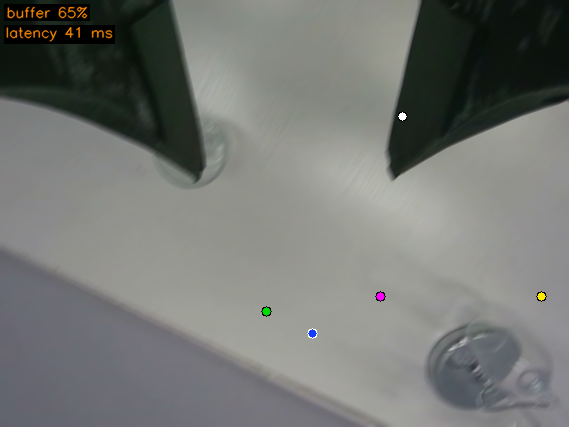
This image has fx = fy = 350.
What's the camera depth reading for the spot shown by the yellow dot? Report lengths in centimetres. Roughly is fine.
52
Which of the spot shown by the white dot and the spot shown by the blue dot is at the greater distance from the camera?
spot shown by the blue dot
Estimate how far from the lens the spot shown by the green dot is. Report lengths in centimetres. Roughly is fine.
50
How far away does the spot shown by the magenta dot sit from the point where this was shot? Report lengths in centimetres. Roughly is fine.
51
